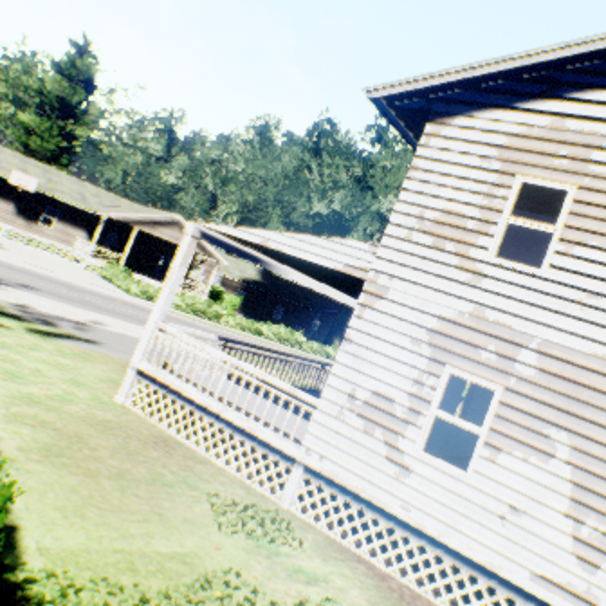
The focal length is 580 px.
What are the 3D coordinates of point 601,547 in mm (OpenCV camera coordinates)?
(4211, 3425, 7799)

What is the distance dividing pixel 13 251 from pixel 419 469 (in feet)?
122

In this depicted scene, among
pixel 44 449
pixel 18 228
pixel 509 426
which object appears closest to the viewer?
pixel 509 426

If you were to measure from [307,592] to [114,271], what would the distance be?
38.0m

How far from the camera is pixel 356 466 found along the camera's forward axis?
399 inches

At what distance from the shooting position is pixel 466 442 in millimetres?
18103

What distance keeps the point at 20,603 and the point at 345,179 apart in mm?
50412

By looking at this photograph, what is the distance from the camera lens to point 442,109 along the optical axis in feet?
35.2

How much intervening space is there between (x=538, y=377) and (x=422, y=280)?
2.63m

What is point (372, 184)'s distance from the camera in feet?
170

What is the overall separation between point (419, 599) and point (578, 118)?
8203 mm

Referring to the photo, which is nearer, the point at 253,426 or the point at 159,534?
the point at 159,534

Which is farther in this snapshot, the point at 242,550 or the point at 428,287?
the point at 428,287

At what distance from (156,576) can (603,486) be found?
19.9 feet

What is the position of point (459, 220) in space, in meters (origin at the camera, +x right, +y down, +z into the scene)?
(2.83, -1.48, 10.04)

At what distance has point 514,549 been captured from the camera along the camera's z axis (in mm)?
8424

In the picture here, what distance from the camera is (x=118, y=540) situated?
7.59 metres

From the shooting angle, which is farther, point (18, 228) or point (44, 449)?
point (18, 228)

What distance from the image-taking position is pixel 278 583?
310 inches

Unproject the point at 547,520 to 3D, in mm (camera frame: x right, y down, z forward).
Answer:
(3625, 3194, 8258)

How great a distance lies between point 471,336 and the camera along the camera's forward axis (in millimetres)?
9475

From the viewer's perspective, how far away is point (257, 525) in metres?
9.45

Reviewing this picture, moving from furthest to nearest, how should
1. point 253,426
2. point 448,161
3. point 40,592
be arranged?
point 253,426, point 448,161, point 40,592
